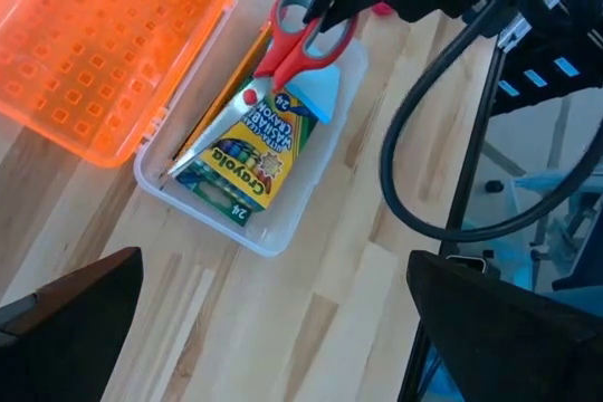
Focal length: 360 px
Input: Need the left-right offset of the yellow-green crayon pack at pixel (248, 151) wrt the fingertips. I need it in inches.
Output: 0.5in to the left or so.
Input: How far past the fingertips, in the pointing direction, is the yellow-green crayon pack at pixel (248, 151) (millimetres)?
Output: Approx. 186mm.
